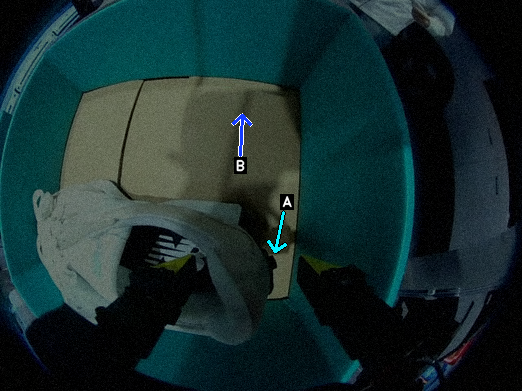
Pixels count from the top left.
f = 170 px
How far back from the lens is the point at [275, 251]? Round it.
About 0.18 m.
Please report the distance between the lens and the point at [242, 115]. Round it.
About 0.18 m.
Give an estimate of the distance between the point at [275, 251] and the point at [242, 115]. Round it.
About 0.16 m.
